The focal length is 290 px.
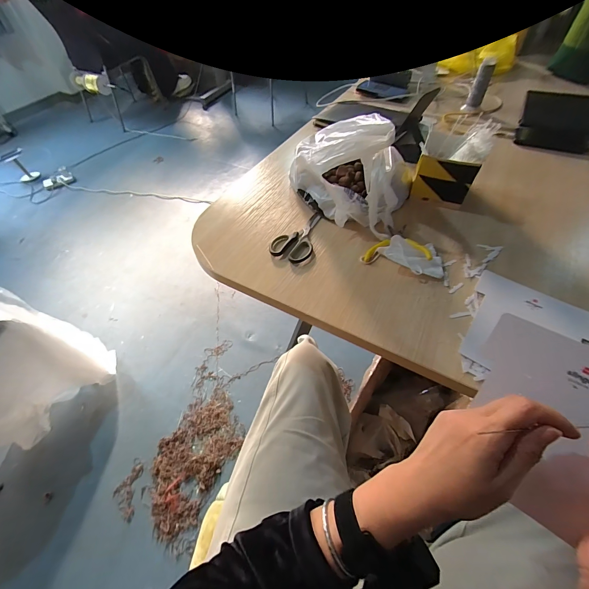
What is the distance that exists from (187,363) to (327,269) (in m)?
0.941

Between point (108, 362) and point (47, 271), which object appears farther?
point (47, 271)

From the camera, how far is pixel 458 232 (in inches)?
22.20

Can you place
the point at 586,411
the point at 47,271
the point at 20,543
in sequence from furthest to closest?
1. the point at 47,271
2. the point at 20,543
3. the point at 586,411

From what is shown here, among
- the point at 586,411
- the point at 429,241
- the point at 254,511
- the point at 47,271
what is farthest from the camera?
the point at 47,271

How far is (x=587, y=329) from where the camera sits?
1.394 ft

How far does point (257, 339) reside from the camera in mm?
1304

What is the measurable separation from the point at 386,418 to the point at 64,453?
3.710ft

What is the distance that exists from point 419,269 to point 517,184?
0.374 metres

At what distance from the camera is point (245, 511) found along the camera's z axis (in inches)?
17.64

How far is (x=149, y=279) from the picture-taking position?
153.3 cm

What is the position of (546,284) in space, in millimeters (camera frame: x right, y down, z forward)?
(424, -16, 495)

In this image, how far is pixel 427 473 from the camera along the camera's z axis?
25.6cm

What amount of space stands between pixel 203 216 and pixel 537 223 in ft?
2.170

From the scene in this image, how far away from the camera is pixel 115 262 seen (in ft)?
5.254

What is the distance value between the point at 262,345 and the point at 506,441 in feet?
3.610

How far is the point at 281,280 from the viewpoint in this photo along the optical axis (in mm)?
507

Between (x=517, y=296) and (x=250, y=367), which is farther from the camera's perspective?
(x=250, y=367)

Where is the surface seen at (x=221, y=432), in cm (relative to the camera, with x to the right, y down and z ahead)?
(-26.4, 49.9, 106.7)

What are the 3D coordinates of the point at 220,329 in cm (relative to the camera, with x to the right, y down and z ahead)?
(-33.7, 15.9, 133.7)

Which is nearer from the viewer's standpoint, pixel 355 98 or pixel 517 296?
pixel 517 296

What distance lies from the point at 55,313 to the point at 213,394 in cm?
84.6

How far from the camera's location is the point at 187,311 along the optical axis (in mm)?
1412
